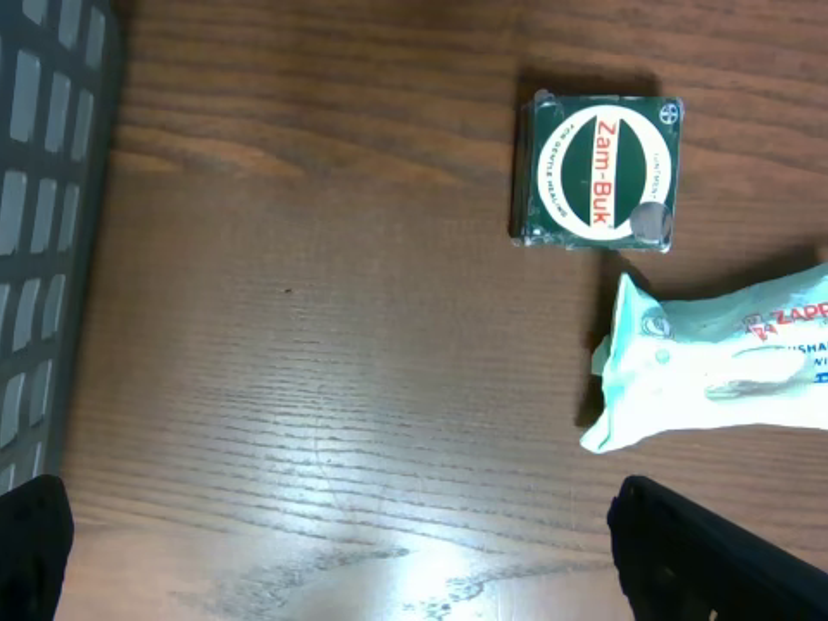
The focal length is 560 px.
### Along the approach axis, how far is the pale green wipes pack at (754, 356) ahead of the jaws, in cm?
12.4 centimetres

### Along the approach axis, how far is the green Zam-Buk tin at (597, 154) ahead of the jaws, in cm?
16.7 centimetres

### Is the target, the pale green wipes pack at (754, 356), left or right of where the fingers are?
right

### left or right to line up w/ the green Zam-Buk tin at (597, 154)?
right

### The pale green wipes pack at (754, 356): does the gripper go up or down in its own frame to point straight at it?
down

